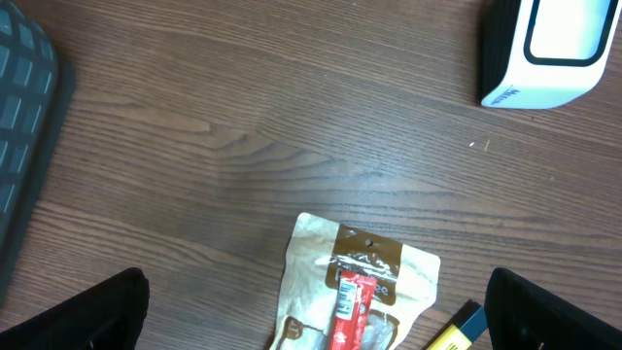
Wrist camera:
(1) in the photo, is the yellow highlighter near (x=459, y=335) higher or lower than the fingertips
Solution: The yellow highlighter near (x=459, y=335) is lower in the photo.
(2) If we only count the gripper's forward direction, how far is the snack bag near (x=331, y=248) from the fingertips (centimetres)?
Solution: That'd be 18.1 cm.
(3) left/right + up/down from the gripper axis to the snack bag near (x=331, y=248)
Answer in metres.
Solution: The in-plane displacement from the gripper axis to the snack bag near (x=331, y=248) amounts to 0.019 m to the right and 0.132 m down.
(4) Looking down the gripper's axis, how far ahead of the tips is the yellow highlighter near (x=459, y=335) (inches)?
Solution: Estimated 5.5 in.
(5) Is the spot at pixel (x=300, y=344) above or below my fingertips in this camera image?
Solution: The spot at pixel (x=300, y=344) appears below the fingertips in the camera image.
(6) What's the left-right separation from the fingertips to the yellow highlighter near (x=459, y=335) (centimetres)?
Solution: 14.6 cm to the right to line up with the yellow highlighter near (x=459, y=335).
